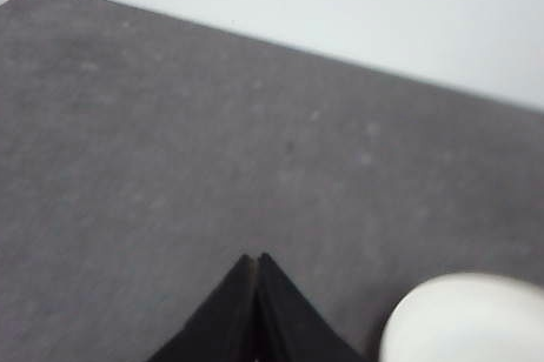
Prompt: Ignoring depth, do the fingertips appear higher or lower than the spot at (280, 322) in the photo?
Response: higher

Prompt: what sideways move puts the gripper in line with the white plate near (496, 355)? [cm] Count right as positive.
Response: 14.8

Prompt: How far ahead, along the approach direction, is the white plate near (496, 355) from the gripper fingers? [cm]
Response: 16.2

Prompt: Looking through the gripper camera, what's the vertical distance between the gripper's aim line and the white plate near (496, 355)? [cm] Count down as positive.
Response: 17.1

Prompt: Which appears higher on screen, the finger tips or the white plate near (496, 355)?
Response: the finger tips

